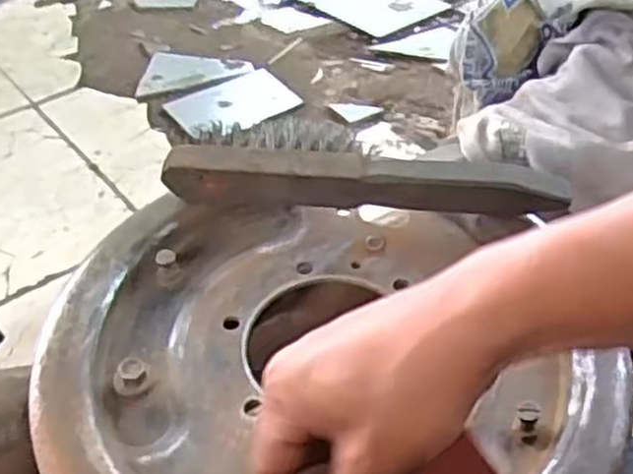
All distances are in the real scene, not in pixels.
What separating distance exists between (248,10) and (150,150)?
17.48 inches

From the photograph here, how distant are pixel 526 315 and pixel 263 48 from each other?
111.5cm

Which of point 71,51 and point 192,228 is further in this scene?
point 71,51

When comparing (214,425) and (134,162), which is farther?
(134,162)

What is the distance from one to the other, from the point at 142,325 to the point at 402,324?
0.192 metres

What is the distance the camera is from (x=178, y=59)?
1.276m

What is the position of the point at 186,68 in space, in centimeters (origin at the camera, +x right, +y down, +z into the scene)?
(-20.8, -27.1, 126.5)

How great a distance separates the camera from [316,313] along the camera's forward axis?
0.478 m

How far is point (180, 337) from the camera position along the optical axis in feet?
1.396

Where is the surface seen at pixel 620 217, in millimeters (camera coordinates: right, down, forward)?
(109, -7, 279)

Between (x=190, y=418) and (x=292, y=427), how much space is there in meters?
0.091

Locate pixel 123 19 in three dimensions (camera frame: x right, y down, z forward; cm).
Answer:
(-33.9, -38.3, 138.8)

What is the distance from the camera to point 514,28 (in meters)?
0.577

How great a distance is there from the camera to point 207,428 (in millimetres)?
384

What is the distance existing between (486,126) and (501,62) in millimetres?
80

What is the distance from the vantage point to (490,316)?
284 millimetres

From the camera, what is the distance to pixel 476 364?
0.945ft

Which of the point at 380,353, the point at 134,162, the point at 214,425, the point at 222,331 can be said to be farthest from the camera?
the point at 134,162

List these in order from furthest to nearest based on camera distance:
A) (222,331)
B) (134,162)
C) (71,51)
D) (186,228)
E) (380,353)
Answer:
(71,51) → (134,162) → (186,228) → (222,331) → (380,353)

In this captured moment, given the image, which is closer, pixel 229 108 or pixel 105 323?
pixel 105 323

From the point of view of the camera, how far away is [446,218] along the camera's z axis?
475 millimetres

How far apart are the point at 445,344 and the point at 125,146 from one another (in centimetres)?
92.2

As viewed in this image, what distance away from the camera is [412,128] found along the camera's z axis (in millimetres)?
1160
